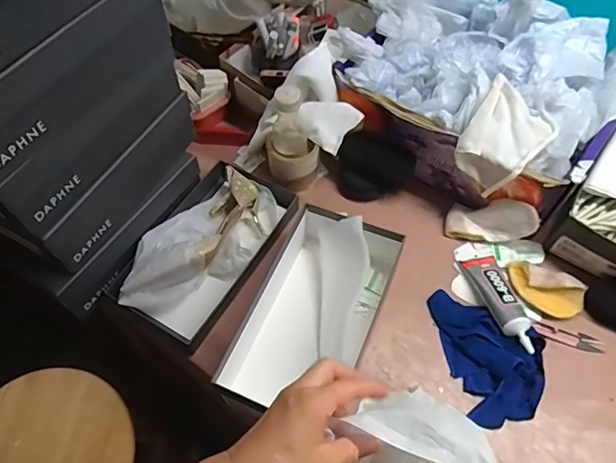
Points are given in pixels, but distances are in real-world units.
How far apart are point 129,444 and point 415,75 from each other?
29.39 inches

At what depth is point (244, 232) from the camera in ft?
2.569

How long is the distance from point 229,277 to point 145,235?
0.146m

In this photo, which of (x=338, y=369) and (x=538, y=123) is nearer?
(x=338, y=369)

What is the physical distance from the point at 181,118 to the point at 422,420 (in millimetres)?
572

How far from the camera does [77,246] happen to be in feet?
2.058

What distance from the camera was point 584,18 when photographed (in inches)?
29.70

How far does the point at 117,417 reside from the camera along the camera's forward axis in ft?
2.352

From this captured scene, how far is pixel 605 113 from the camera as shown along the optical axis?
2.332 ft

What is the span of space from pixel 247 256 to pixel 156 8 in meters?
0.352

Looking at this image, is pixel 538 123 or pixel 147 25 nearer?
pixel 147 25

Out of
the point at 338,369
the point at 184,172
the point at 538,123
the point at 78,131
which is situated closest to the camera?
the point at 338,369

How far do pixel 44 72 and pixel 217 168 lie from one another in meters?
0.389

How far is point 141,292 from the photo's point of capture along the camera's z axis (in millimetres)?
684

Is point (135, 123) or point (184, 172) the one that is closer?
point (135, 123)

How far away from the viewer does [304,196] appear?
82.3cm

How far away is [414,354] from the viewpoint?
0.673m

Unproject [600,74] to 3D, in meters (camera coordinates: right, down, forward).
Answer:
(0.436, -0.234, 0.749)

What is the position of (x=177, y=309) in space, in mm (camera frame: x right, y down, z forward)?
(-202, 121, 720)

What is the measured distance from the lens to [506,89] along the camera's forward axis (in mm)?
712

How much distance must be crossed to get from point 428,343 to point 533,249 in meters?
0.235

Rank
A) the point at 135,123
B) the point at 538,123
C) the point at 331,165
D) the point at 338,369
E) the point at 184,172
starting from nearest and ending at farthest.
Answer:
the point at 338,369 → the point at 135,123 → the point at 538,123 → the point at 184,172 → the point at 331,165

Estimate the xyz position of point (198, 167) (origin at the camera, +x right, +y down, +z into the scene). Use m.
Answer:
(-0.187, -0.109, 0.799)
